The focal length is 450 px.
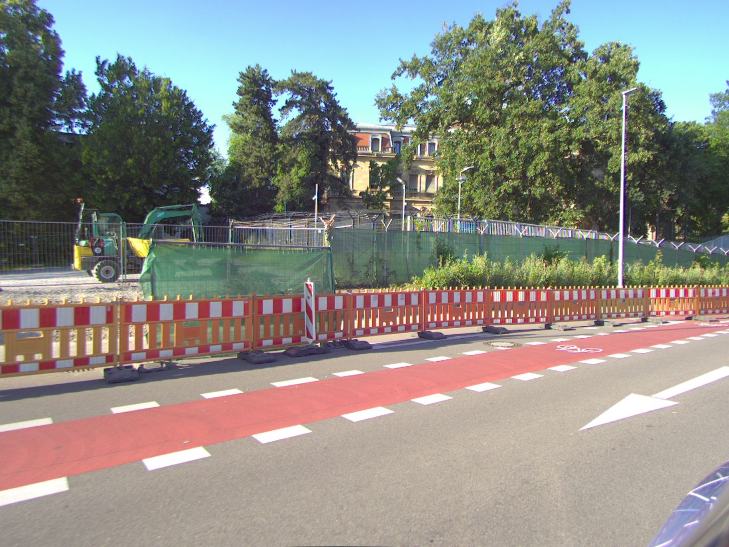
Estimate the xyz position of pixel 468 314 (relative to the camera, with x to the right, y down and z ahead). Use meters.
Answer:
(3.16, 1.21, 14.09)

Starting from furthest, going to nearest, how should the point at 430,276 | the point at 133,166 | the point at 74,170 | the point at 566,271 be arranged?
the point at 74,170
the point at 133,166
the point at 566,271
the point at 430,276

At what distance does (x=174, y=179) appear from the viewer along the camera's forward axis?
27.3 m

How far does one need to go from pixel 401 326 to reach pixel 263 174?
40645mm

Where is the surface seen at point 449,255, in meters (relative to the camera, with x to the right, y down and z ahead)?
(3.34, -0.69, 18.11)

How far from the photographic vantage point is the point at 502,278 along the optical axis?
1694 cm

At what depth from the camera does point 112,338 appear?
28.3 feet

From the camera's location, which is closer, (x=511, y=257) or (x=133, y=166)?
(x=511, y=257)

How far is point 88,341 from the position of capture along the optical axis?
326 inches

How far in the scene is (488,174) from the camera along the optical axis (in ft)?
106

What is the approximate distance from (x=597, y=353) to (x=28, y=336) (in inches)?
410

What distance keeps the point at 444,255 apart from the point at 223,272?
11449 mm

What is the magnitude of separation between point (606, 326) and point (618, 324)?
0.67 metres

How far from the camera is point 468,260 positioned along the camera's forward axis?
18.8 metres

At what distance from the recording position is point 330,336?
892cm

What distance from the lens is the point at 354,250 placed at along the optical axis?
15.7 m

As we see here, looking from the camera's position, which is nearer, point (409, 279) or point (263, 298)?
point (263, 298)

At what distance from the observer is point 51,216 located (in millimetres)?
26704

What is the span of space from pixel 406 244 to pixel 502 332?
6.59 meters

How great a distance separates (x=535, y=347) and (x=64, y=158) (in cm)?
2800

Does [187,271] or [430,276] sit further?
[430,276]

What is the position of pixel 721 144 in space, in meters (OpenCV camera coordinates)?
(38.38, -13.44, 50.80)

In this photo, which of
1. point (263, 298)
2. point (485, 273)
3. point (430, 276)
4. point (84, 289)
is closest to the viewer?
point (263, 298)
